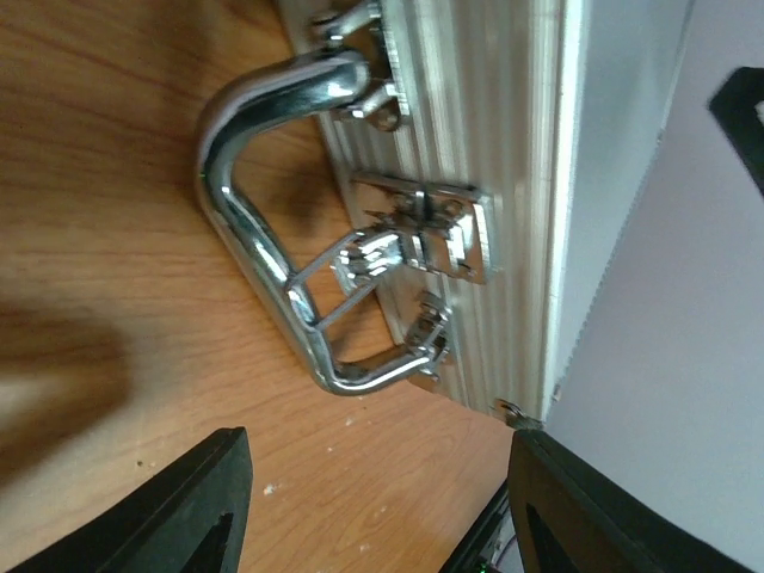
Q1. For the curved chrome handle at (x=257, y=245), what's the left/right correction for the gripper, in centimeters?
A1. Left by 2.6 cm

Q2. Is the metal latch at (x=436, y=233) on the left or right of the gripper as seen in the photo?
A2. Right

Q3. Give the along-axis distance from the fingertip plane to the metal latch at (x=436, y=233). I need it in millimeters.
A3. 36 mm

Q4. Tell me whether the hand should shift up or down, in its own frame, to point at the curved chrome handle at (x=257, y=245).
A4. Up

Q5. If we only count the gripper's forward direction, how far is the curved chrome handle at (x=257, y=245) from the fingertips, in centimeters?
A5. 2.2 cm

